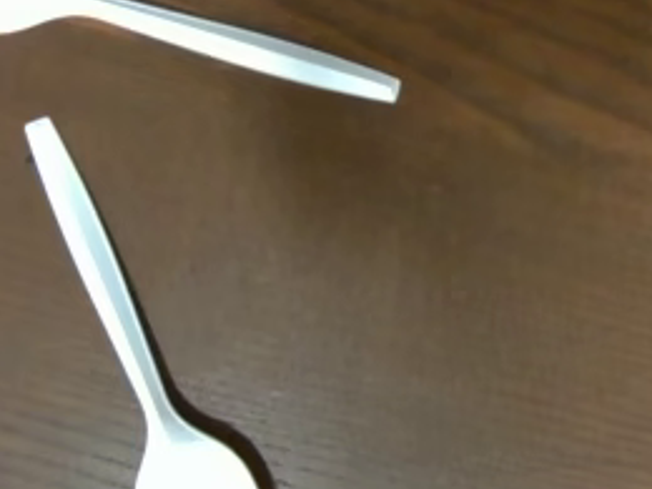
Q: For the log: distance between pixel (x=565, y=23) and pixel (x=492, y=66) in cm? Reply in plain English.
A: roughly 3.0 cm
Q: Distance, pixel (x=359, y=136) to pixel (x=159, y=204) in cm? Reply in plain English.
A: The distance is about 6.8 cm.
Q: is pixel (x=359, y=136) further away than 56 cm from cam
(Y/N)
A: N.
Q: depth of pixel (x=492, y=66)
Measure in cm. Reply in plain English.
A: That's 27.3 cm.
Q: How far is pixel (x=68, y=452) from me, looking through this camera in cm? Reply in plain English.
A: Close to 27.1 cm.
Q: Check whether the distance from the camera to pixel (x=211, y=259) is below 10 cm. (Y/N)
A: N.
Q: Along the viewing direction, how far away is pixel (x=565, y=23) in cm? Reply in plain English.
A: 27.3 cm, roughly.
